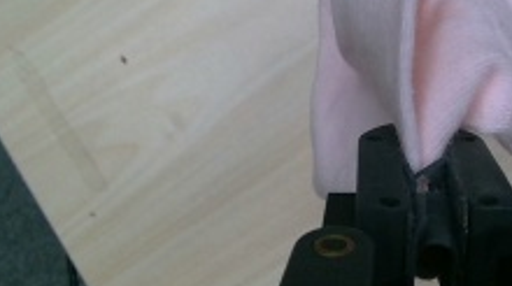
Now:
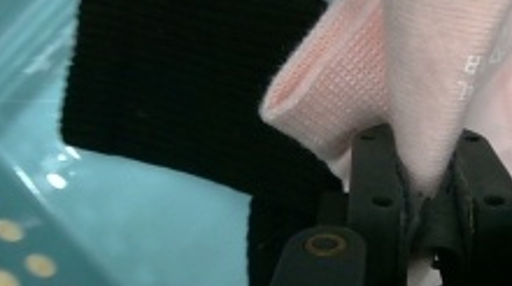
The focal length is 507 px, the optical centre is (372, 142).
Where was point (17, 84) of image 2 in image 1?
out of view
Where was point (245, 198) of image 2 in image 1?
out of view
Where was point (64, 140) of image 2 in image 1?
out of view
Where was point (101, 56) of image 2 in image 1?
out of view
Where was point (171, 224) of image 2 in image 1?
out of view
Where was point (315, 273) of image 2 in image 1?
on the gripper
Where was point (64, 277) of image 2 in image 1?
out of view
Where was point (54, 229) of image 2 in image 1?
out of view
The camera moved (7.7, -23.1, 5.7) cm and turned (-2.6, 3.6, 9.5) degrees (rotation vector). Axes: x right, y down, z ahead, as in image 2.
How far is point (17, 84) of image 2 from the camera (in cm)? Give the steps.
Match in image 1: out of view, so can't triangulate
Depth by eye ≈ 17.4 cm
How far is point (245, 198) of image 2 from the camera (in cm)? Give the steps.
Match in image 1: out of view, so can't triangulate
Depth by eye ≈ 17.3 cm
